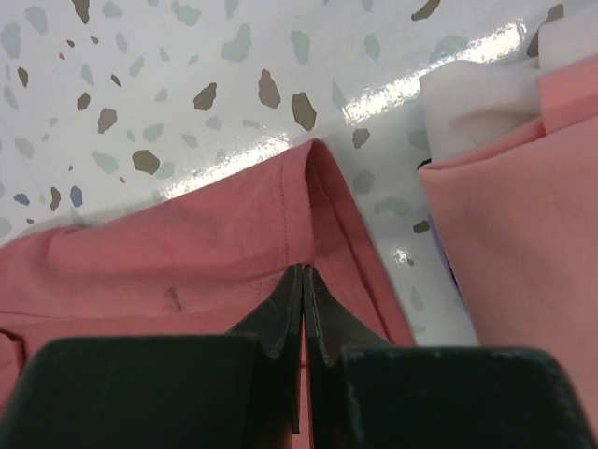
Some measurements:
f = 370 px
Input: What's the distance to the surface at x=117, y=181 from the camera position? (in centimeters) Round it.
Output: 25 centimeters
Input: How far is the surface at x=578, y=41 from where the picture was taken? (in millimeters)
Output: 130 millimeters
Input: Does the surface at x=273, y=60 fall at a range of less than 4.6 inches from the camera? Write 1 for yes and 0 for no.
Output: 0
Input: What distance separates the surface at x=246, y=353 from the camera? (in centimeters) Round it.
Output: 4 centimeters
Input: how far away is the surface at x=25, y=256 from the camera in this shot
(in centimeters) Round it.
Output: 26 centimeters
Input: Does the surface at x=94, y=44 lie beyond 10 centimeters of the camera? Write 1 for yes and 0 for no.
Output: 1
